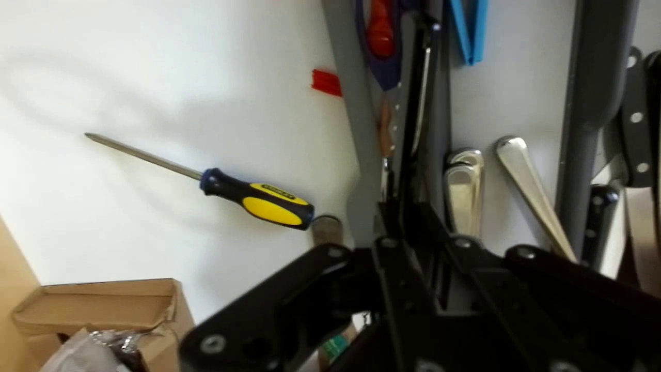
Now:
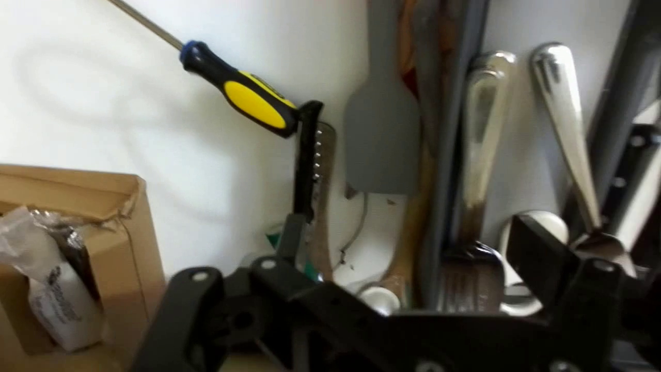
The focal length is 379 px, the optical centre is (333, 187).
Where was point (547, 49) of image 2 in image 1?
[505, 140]
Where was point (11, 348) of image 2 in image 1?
out of view
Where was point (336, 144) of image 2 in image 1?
[342, 231]
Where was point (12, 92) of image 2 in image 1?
[58, 228]
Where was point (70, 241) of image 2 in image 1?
[124, 346]
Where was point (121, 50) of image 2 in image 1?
[149, 184]
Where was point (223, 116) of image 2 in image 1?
[242, 223]
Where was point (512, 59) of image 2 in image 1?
[478, 152]
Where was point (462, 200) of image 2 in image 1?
hidden
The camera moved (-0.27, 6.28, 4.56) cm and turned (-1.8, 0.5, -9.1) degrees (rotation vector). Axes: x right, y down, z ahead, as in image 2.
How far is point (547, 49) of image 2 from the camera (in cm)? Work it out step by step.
Match in image 1: (505, 140)
Lens distortion: small
Corrected for the turn = (505, 140) rotated by (1.8, -0.5, 9.1) degrees = (508, 156)
Shift in y = 156 - 49 = 107 px
Pixels from centre = 156 - 187 = -31 px
Depth = (focal length · move down - pixels from centre · move ahead) / shift = (379 · 6.28 - (-31) · 4.56) / 107 = (2380.12 - (-141.36)) / 107 = 2521.48 / 107 = 23.6 cm
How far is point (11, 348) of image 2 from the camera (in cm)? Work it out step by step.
Match in image 1: out of view, so can't triangulate
Depth ≈ 39.3 cm
